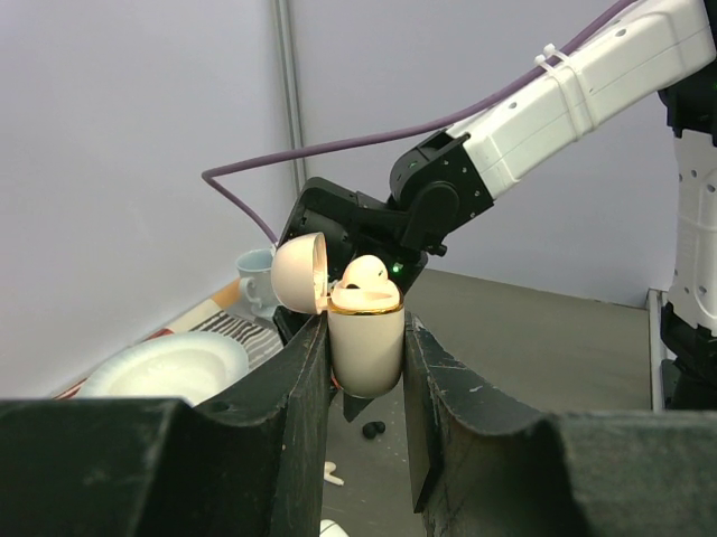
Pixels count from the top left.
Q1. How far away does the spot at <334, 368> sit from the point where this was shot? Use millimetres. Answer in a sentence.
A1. The z-distance from the camera to the spot at <334, 368> is 126 millimetres.

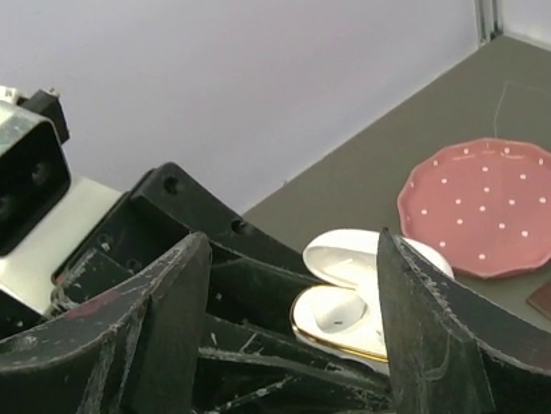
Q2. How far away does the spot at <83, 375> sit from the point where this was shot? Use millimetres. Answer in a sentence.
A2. The z-distance from the camera to the spot at <83, 375> is 67 millimetres.

